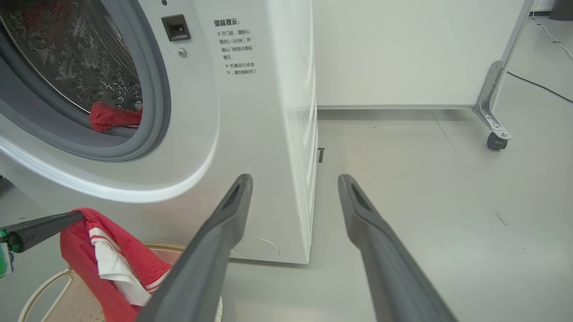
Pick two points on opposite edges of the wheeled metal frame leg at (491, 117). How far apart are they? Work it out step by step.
Actual size ≈ 23.1 cm
Edge pixels: (487, 75), (495, 149)
Size in the image = sqrt((495 - 487)^2 + (149 - 75)^2) = 74 px
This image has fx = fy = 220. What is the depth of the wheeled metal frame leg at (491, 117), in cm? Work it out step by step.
Depth = focal length * actual size / size in the image = 220 * 23.1 / 74 = 68.7 cm
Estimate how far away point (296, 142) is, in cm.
26.6
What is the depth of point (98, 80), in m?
0.478
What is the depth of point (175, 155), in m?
0.297
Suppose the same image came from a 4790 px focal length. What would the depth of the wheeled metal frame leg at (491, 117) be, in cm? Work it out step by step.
Depth = focal length * actual size / size in the image = 4790 * 23.1 / 74 = 1495.3 cm
